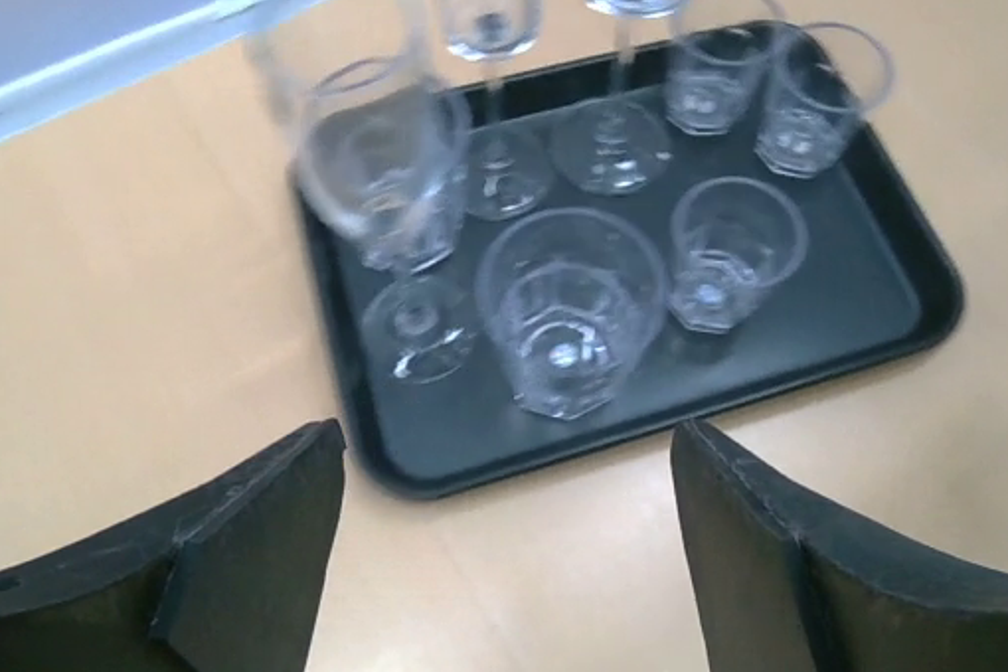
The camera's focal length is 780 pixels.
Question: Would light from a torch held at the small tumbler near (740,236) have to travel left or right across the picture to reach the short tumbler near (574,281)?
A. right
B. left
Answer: B

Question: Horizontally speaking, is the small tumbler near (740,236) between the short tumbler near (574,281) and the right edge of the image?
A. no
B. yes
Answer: B

